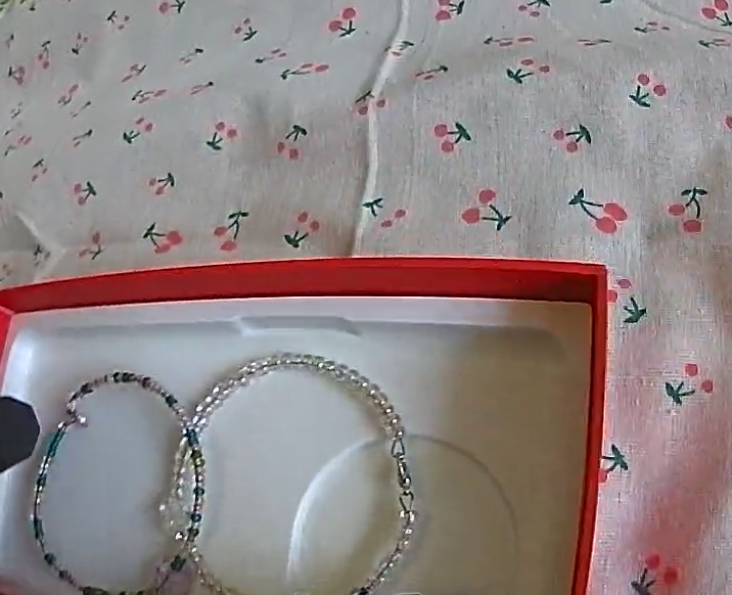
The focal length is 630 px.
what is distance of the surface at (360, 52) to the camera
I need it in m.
It's roughly 0.242 meters from the lens.
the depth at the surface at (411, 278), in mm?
Approximately 137 millimeters.
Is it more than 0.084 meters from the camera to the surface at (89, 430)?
yes
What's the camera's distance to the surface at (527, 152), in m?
The surface at (527, 152) sits about 0.198 meters away.
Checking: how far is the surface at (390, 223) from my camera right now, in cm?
Roughly 20.3 centimeters.
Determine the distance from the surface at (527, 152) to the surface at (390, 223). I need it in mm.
50 millimeters or so.
